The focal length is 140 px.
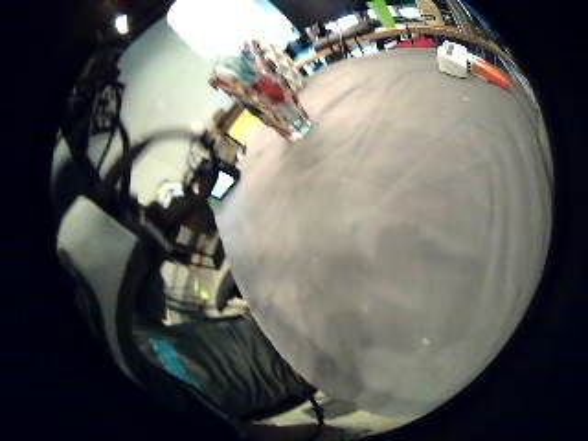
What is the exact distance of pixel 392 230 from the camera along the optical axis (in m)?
0.12

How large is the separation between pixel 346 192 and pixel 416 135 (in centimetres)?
12.6

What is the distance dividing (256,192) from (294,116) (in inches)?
6.80

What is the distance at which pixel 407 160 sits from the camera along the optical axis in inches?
5.45

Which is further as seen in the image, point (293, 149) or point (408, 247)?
point (293, 149)

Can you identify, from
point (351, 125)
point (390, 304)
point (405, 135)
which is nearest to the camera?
point (390, 304)

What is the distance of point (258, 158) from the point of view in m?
0.36

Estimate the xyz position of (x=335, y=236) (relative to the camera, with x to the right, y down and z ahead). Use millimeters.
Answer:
(43, 39, 152)

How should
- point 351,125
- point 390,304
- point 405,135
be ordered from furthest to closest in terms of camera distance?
point 351,125, point 405,135, point 390,304

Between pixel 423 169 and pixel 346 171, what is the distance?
96 mm

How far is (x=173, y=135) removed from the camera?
4.643 ft

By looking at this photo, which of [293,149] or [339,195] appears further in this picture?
[293,149]

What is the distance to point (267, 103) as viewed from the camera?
0.747 ft

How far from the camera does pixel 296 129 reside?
27.6cm

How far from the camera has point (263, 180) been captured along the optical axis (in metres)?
0.29

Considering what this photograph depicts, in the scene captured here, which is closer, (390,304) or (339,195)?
(390,304)

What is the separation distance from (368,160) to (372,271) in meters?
0.13

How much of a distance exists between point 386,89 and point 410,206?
0.803 ft

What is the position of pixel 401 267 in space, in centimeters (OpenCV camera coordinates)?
(9.8, 6.2, 10.5)

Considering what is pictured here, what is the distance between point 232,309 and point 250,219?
6.061 ft

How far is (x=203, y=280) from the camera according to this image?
2.25m

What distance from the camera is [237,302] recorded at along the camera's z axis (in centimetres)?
137.0

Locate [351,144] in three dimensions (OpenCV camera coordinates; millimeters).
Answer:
(81, -83, 191)
